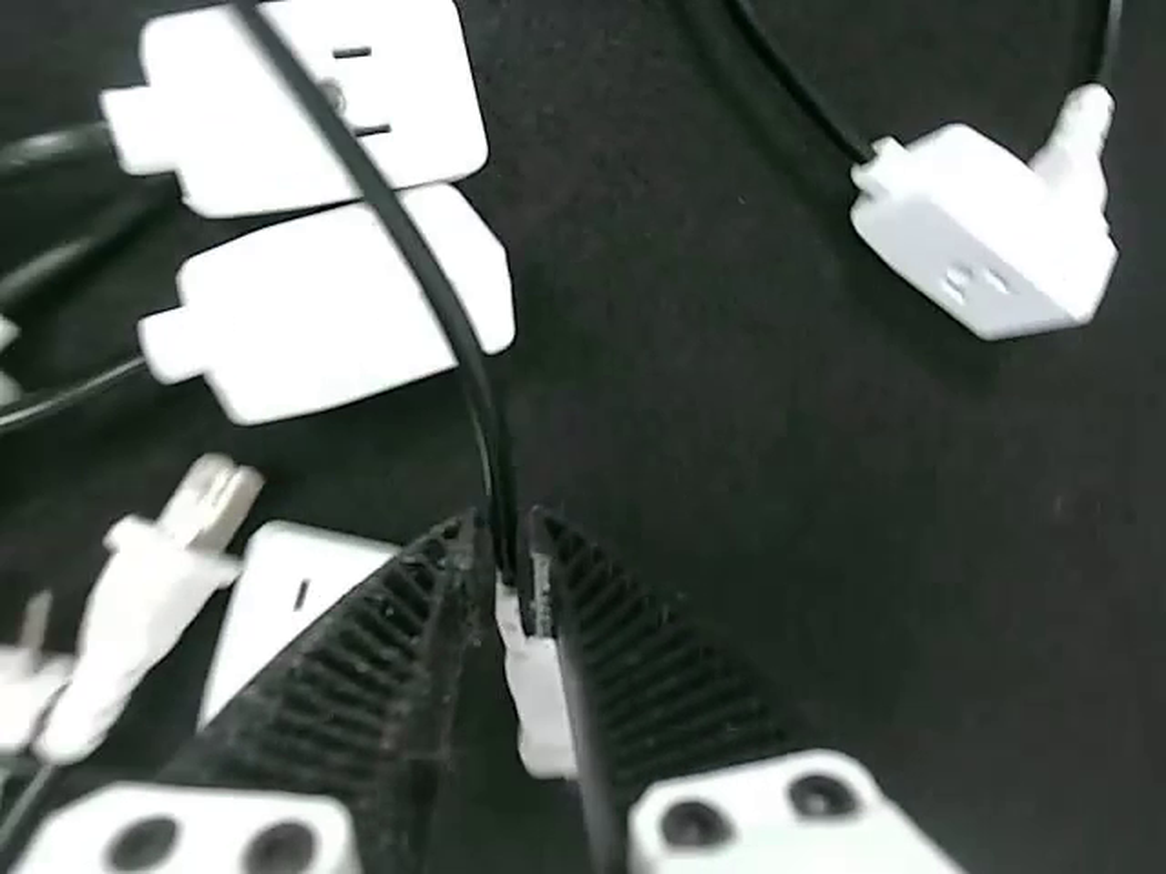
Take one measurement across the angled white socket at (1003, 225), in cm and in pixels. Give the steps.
Actual size ≈ 5.2 cm
Opposite edges: (882, 258), (1107, 198)
Size in pixels = √((1107 − 882)² + (258 − 198)²) = 233 px
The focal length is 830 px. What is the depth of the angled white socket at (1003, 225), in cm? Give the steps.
Distance = focal length × actual size ÷ size in pixels = 830 × 5.2 ÷ 233 = 18.5 cm
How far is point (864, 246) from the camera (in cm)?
18.9
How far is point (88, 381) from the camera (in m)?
0.145
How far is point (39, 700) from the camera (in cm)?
14.0
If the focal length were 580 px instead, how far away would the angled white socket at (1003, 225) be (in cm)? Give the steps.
Distance = focal length × actual size ÷ size in pixels = 580 × 5.2 ÷ 233 = 12.9 cm
